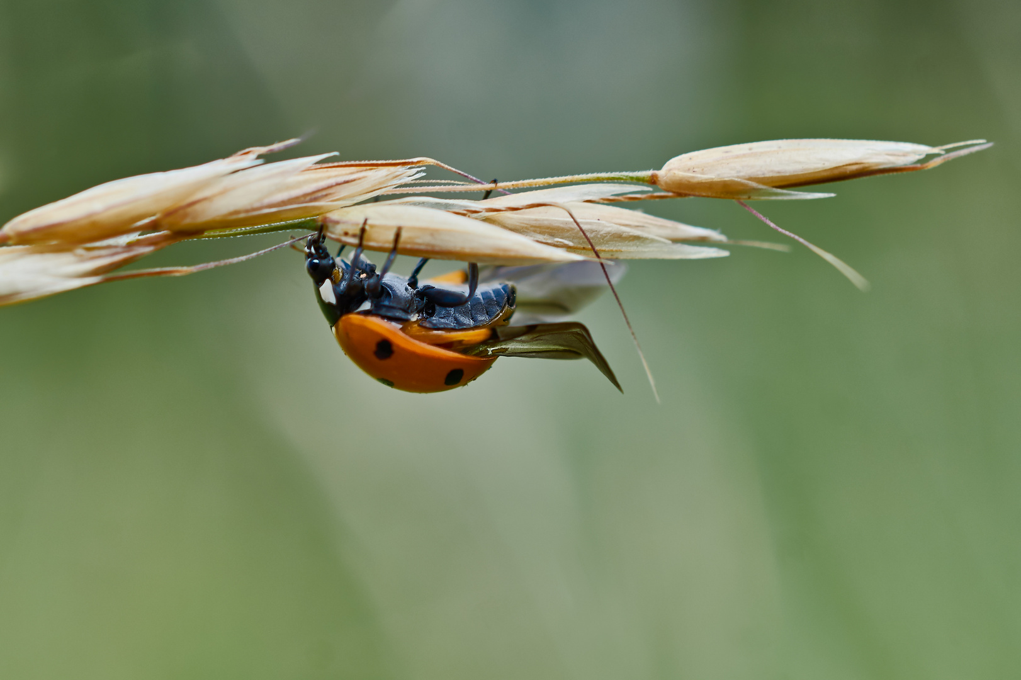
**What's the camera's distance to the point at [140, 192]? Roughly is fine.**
18 mm.

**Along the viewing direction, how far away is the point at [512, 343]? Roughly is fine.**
23 mm.

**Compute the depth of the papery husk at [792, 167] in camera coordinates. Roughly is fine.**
20 mm.

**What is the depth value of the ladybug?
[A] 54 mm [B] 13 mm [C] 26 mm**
[C]

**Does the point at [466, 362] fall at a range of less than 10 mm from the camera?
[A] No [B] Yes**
[A]

